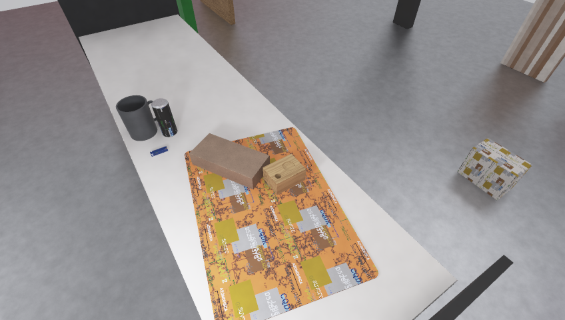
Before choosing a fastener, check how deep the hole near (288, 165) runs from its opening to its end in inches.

0.2 in

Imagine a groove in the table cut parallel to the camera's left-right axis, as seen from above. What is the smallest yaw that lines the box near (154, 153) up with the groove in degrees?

31 degrees

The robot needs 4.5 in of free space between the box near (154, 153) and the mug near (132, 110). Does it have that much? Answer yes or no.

no

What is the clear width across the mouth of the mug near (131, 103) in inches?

3.5 in

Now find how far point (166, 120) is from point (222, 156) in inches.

10.0 in

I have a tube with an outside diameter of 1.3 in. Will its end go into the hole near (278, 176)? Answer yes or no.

no

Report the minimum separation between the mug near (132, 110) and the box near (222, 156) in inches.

8.3 in

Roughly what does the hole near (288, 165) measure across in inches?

1.5 in

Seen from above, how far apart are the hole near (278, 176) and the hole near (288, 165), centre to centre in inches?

2.0 in

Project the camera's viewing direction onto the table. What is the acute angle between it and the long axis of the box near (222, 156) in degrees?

63 degrees

